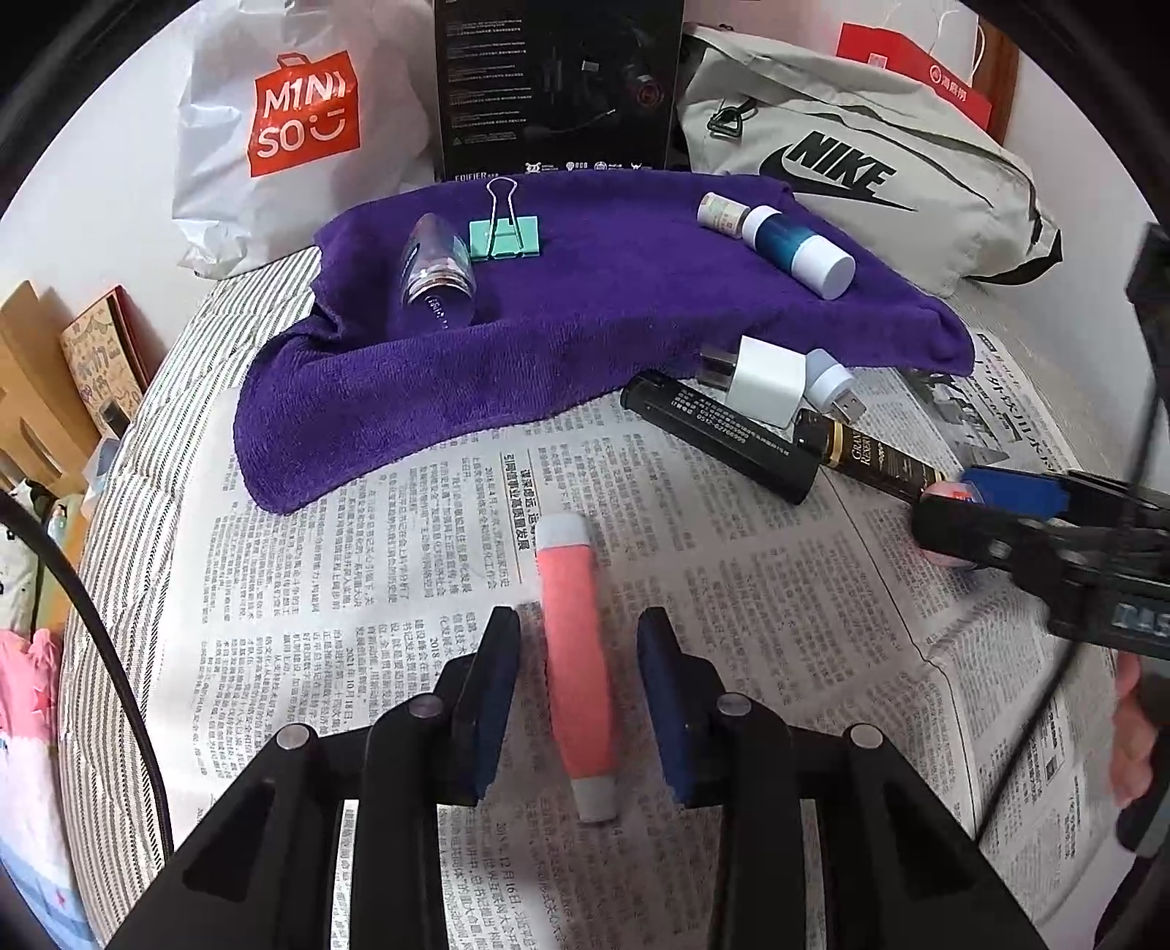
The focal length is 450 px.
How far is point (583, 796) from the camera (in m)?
0.093
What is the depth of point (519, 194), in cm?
26.0
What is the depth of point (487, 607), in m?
0.128
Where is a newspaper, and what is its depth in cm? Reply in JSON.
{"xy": [329, 584], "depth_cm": 13.0}
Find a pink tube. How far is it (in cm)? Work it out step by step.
Location: (577, 658)
Edges: (545, 671), (607, 664)
Span in pixels = √((607 - 545)² + (671 - 664)²) = 62 px
Real span ≈ 1.6 cm
Distance = focal length · real span / span in pixels = 450 · 1.6 / 62 = 11.6 cm
